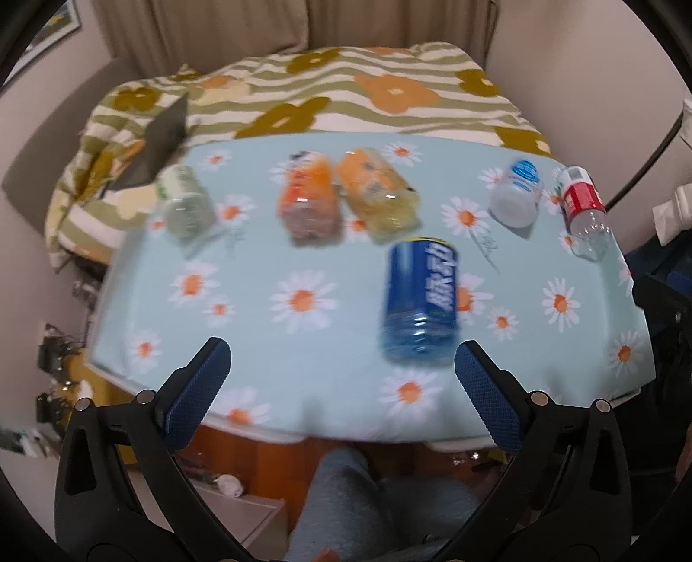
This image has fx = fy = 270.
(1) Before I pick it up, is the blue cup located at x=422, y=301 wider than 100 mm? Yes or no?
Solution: no
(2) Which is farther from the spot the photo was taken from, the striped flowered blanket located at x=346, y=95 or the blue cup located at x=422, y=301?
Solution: The striped flowered blanket is farther.
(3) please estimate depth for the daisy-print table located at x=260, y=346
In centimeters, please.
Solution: That's 23.5 cm.
